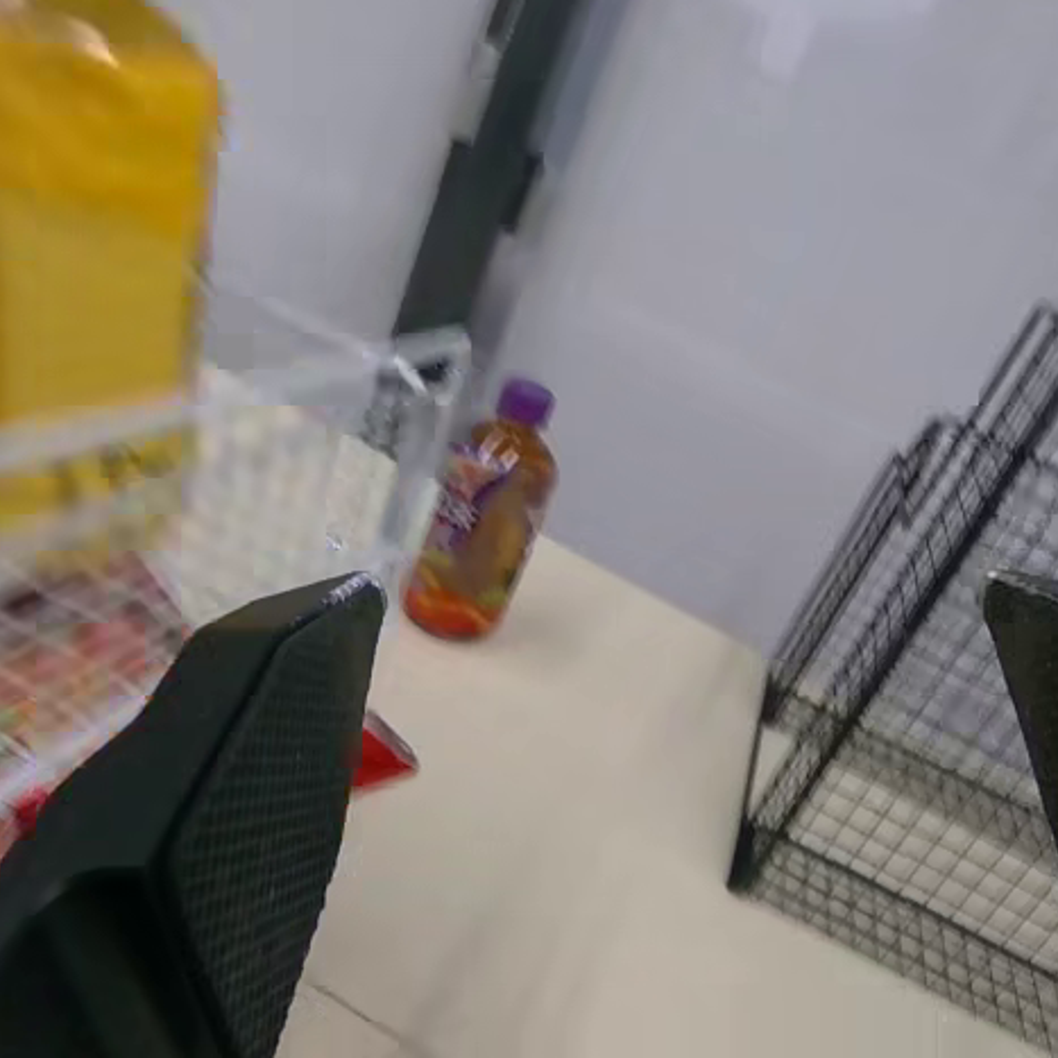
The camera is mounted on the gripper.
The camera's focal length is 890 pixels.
Judging from the image, the amber tea bottle is about 151mm long.
The estimated width of the amber tea bottle is 54mm.
